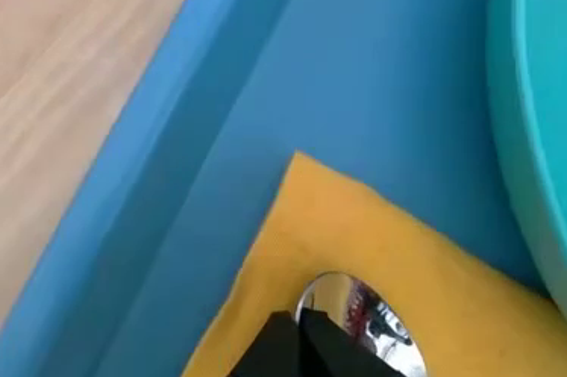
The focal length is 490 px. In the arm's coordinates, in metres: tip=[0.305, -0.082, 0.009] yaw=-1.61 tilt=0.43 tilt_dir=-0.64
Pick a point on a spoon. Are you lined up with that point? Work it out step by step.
Spoon: at (373, 329)
Spot straight below the gripper: (282, 323)
Offset right in the picture ≈ 0.019 m
Offset up in the picture ≈ 0.000 m
Picture right, in the arm's axes = (cos(yaw), sin(yaw)) = (cos(-1.61), sin(-1.61)) = (-0.039, -0.999)
Picture up, in the arm's axes = (-sin(yaw), cos(yaw)) = (0.999, -0.039)
Move = offset right * picture right + offset up * picture up = 0.019 * (-0.039, -0.999) + 0.000 * (0.999, -0.039) = (-0.001, -0.019) m
Goal = tip + move = (0.305, -0.082) + (-0.001, -0.019) = (0.304, -0.101) m
Distance to move = sqrt((-0.001)^2 + (-0.019)^2) = 0.019 m
Lined up (within 0.02 m)? 0.019 < 0.02, so yes
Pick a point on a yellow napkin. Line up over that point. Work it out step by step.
Yellow napkin: at (366, 253)
Spot straight below the gripper: (282, 323)
Offset right in the picture ≈ 0.020 m
Offset up in the picture ≈ 0.017 m
Picture right, in the arm's axes = (cos(yaw), sin(yaw)) = (cos(-1.61), sin(-1.61)) = (-0.039, -0.999)
Picture up, in the arm's axes = (-sin(yaw), cos(yaw)) = (0.999, -0.039)
Move = offset right * picture right + offset up * picture up = 0.020 * (-0.039, -0.999) + 0.017 * (0.999, -0.039) = (0.016, -0.021) m
Goal = tip + move = (0.305, -0.082) + (0.016, -0.021) = (0.321, -0.103) m
Distance to move = sqrt(0.016^2 + (-0.021)^2) = 0.026 m
Lined up before the move (within 0.02 m)? 0.026 >= 0.02, so no
